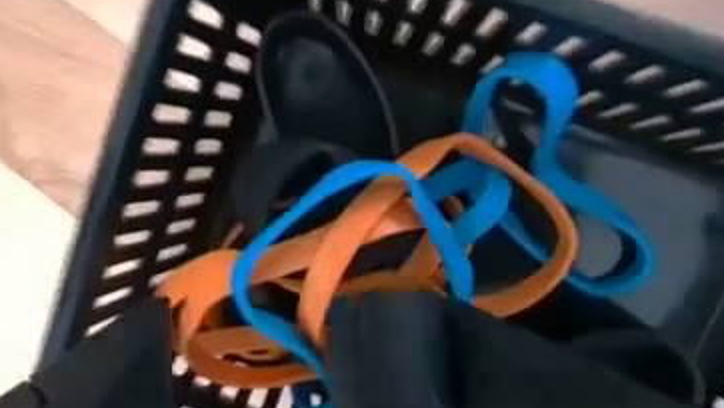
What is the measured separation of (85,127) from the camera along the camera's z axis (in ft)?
0.546

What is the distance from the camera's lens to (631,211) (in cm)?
16.5

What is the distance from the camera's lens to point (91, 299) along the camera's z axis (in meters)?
0.122

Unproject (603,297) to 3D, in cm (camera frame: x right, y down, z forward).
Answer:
(5.6, 2.2, 16.6)

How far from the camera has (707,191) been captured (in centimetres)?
16.5

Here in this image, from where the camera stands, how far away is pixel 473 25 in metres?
0.127

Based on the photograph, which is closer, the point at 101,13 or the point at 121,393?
the point at 121,393

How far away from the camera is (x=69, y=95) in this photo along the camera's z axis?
165 millimetres

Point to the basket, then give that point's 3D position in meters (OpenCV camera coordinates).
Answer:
(211, 121), at (-0.035, -0.019, 0.148)

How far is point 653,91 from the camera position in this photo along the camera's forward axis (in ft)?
0.422

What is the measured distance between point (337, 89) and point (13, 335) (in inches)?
4.62

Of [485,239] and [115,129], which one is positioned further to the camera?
[485,239]

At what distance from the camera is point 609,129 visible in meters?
0.159

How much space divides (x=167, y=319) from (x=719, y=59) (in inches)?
3.74

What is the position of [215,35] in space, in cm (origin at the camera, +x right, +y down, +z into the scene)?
(-3.0, -3.4, 12.9)

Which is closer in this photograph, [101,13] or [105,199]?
[105,199]

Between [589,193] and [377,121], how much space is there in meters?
0.052

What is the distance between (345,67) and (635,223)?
0.255 feet
